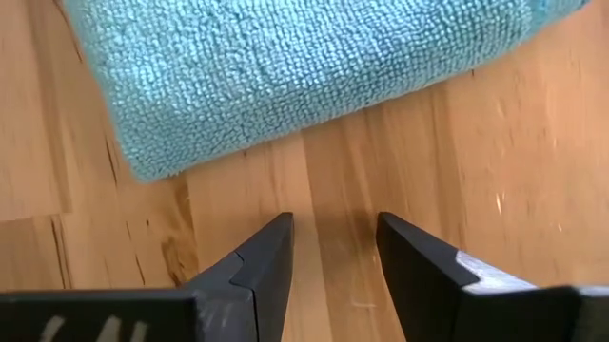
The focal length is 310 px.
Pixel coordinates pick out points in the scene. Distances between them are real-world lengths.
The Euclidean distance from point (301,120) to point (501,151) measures 7.4cm.
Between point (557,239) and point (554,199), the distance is 1.5cm.
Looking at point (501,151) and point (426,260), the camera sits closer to point (426,260).
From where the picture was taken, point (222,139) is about 9.3cm away.
